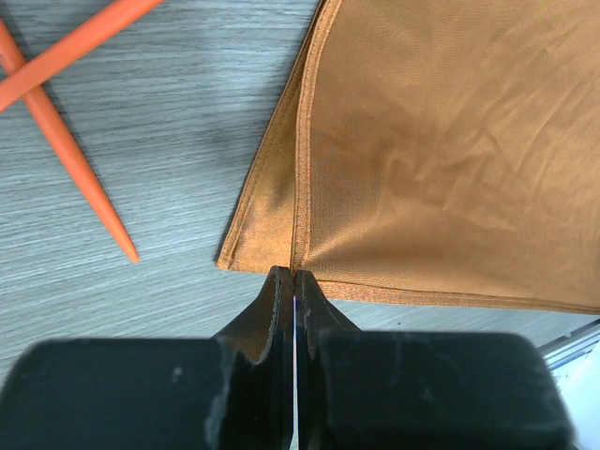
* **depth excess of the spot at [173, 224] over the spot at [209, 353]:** 16.0 cm
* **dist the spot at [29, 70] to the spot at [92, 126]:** 2.9 cm
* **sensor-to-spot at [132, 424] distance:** 2.9 cm
